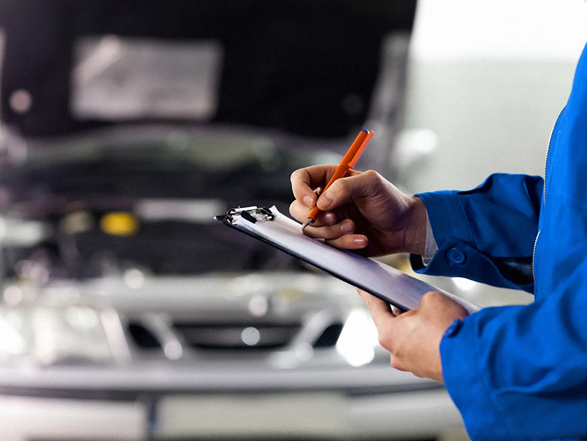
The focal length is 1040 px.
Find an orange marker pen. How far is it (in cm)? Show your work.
Location: (344, 167)
Opposite edges: (304, 228), (369, 131)
Span in the image = sqrt((369 - 304)**2 + (228 - 131)**2) = 117 px
Physical span ~ 13.3 cm
Distance from the camera = focal length * physical span / span in the image = 1040 * 13.3 / 117 = 118.2 cm
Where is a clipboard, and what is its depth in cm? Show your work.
Location: (334, 258)
Opposite edges: (215, 217), (476, 311)
Span in the image = sqrt((476 - 215)**2 + (311 - 217)**2) = 277 px
Physical span ~ 29.4 cm
Distance from the camera = focal length * physical span / span in the image = 1040 * 29.4 / 277 = 110.4 cm
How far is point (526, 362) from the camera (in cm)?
93.8
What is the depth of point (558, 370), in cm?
92.7
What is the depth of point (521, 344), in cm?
93.9
